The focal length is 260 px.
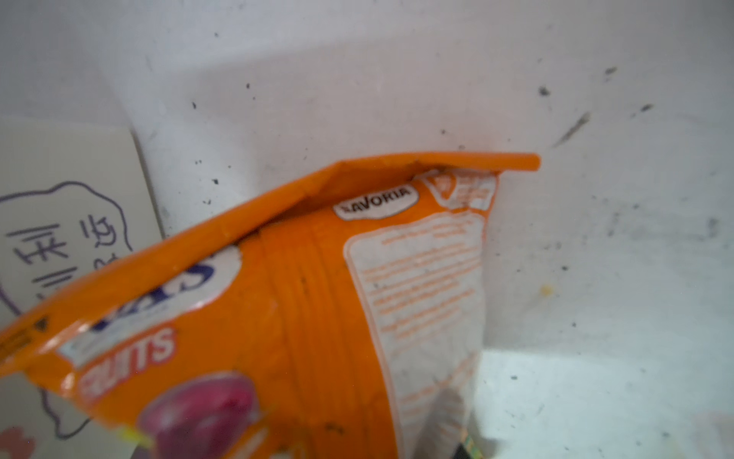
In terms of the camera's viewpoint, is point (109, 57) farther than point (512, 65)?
Yes

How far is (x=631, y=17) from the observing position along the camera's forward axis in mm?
70

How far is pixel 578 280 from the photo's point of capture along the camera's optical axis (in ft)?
0.29

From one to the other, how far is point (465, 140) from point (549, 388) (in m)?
0.09

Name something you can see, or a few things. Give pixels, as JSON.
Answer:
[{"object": "orange packet", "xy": [297, 297]}]

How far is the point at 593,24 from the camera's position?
0.237 ft

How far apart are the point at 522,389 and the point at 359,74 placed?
0.13 metres

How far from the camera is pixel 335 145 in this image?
0.314 feet

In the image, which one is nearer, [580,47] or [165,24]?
[580,47]

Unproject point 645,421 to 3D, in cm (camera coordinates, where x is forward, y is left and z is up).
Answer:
(9.5, -10.6, -6.1)

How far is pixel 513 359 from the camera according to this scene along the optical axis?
0.10 meters

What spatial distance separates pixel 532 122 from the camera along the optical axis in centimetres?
8.1

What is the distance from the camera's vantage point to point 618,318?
0.09m

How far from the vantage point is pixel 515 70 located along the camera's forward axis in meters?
0.08

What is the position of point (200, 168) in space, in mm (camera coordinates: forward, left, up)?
(111, 69, 30)

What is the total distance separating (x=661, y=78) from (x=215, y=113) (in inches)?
5.73

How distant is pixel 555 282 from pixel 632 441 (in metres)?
0.07
